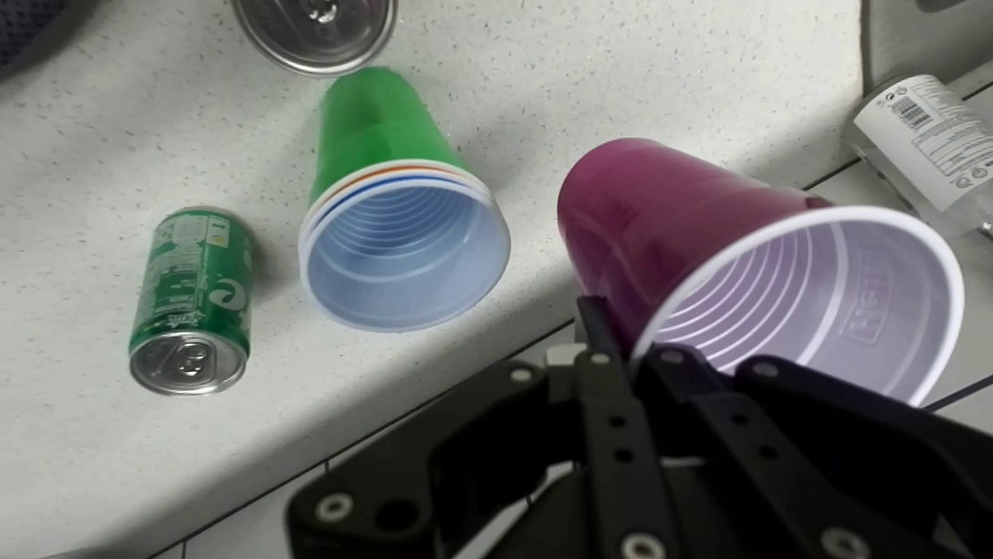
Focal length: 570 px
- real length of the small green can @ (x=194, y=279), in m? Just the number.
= 0.112
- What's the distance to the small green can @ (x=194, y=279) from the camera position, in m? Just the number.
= 0.305
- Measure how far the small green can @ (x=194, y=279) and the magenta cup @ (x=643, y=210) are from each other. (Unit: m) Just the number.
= 0.252
